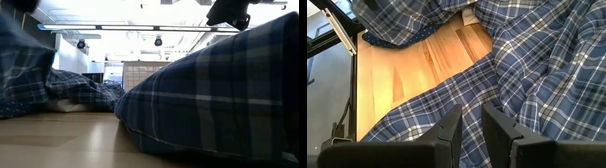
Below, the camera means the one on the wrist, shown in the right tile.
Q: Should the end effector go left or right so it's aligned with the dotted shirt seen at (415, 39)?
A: Pretty sure it's left.
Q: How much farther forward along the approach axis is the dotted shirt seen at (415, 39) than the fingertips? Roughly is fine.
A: 36 centimetres from the fingertips.
